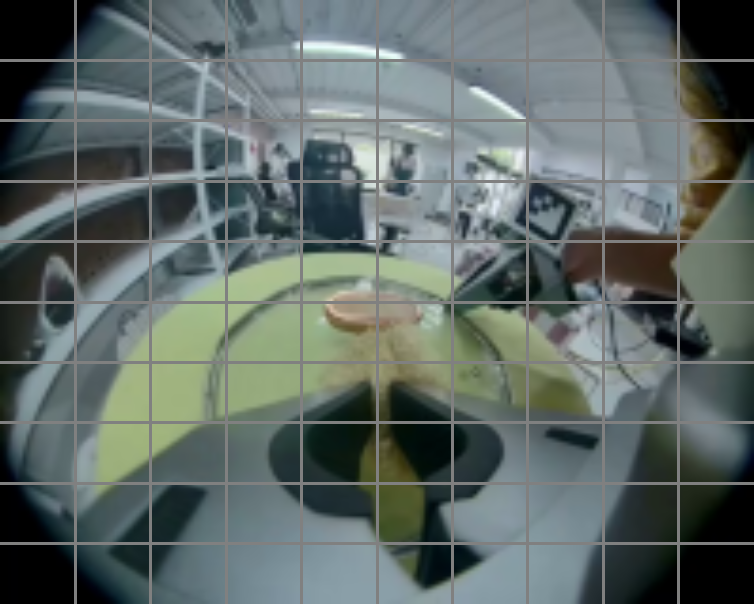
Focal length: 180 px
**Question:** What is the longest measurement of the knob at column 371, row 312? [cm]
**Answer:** 7.3 cm

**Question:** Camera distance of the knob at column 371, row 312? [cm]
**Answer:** 13.0 cm

